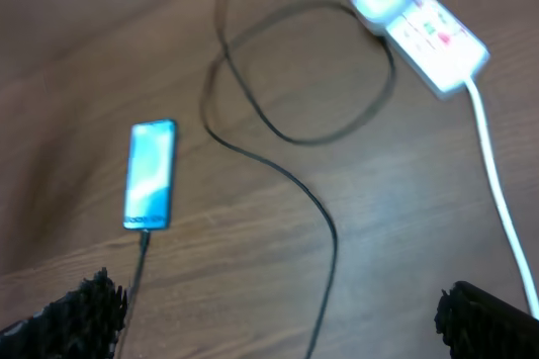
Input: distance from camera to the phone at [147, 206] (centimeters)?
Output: 46.0 cm
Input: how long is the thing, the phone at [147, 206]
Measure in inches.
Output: 6.3 in
